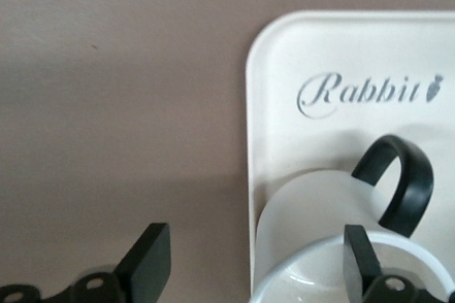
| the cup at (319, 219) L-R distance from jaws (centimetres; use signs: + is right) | 2.8 |
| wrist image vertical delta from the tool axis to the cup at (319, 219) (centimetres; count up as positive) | 0.9 |
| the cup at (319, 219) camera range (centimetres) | 18.0 |
